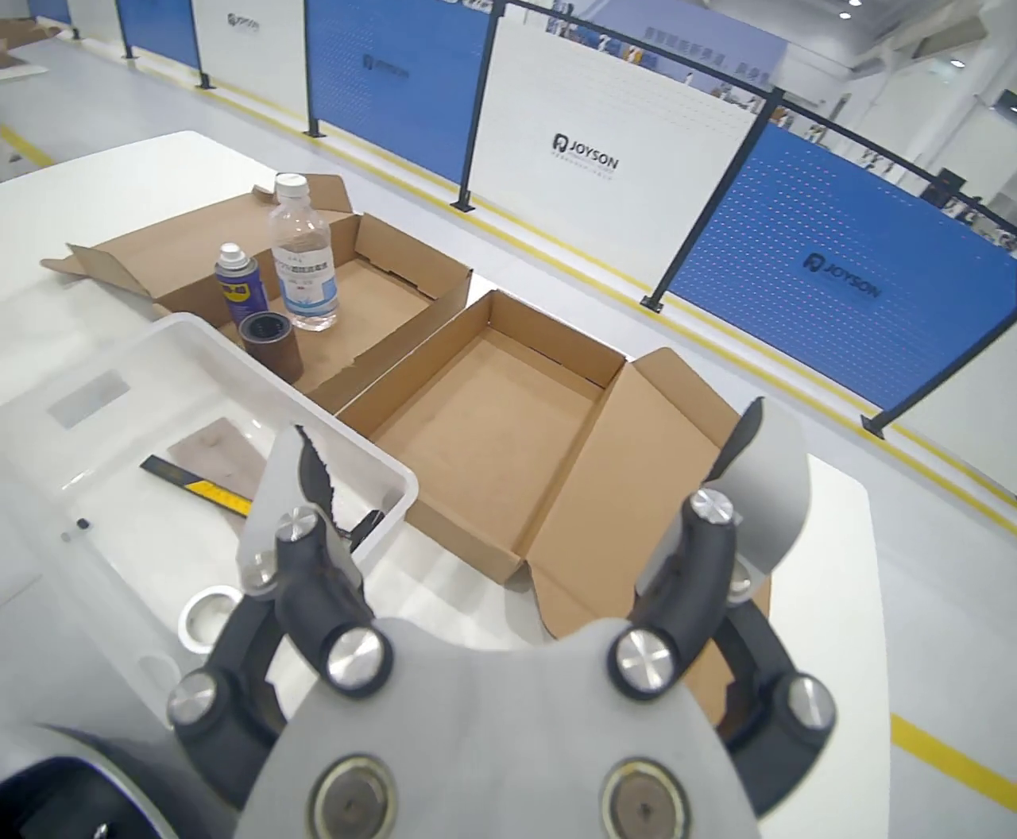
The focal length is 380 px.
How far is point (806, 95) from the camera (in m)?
2.218
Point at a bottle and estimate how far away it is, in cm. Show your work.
Position in the image: (302, 240)
Opposite edges: (292, 174), (312, 329)
Size in pixels = √((312 − 292)² + (329 − 174)²) = 156 px
True size ≈ 18.1 cm
Depth = focal length × true size / size in pixels = 380 × 18.1 / 156 = 44.1 cm
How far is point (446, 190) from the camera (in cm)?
271.1
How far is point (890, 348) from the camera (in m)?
1.892
